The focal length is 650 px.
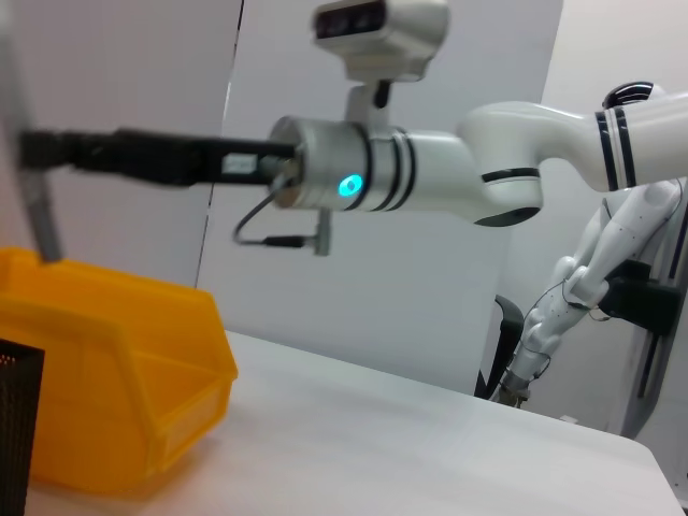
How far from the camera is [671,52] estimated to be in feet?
7.679

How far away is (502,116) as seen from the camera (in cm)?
57.6

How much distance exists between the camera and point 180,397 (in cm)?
52.7

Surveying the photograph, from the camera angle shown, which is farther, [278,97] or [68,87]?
[278,97]

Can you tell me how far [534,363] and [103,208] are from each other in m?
1.571

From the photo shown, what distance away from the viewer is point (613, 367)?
2510 millimetres

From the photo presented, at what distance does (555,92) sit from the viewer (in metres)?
2.436

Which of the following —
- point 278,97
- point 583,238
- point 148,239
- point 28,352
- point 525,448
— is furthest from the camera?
point 583,238

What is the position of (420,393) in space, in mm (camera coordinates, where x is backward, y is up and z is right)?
(-774, -158, 99)

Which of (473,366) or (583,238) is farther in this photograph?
(583,238)

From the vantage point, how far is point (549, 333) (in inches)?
75.36

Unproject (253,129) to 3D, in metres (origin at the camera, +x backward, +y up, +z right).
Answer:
(-0.876, 0.175, -0.112)

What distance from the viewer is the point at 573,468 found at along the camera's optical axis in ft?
2.094

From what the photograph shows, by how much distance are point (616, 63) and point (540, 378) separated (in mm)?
1207

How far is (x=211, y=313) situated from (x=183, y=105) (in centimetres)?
35.1

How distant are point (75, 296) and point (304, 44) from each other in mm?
471

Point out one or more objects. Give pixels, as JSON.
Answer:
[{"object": "art knife", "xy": [28, 172]}]

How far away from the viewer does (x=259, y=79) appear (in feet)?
2.845
